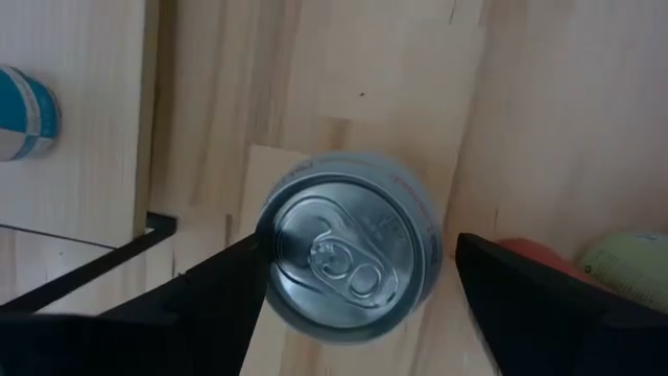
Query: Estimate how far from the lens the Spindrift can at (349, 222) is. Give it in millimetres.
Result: 103 millimetres
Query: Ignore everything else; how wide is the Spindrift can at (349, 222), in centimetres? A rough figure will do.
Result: 5 centimetres
